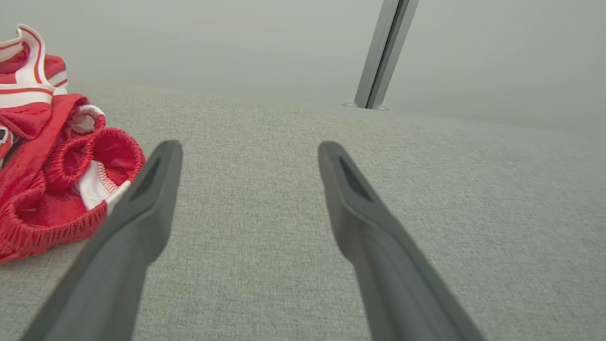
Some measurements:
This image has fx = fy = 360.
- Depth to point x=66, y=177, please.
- approx. 0.23 m
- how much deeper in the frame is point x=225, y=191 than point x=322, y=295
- approx. 0.05 m
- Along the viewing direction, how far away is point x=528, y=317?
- approx. 0.25 m
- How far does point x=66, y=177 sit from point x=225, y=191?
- approx. 0.11 m
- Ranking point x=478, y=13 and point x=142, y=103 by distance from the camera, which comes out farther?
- point x=478, y=13
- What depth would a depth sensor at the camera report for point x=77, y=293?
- approx. 0.06 m
